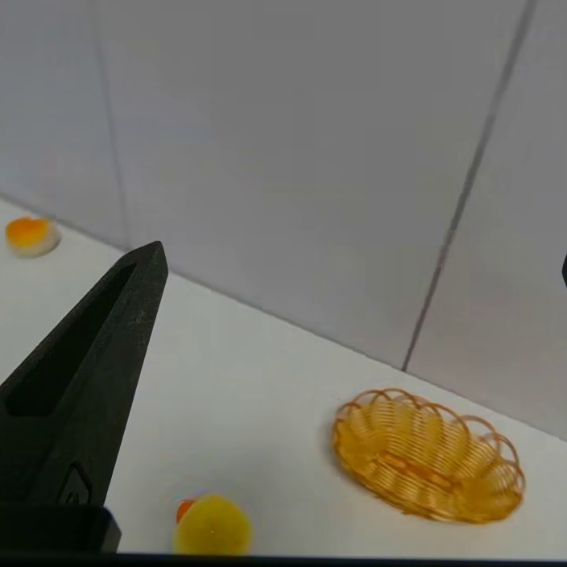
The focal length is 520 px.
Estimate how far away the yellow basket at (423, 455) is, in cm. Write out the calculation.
True size: about 18.1 cm
Edge pixels: (333, 426), (523, 494)
Apparent size = sqrt((523 - 333)^2 + (494 - 426)^2) = 202 px
Distance from the camera = focal length * true size / apparent size = 520 * 18.1 / 202 = 46.6 cm
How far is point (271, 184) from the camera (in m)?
0.55
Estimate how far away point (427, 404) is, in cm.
53.5
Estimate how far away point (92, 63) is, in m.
0.56
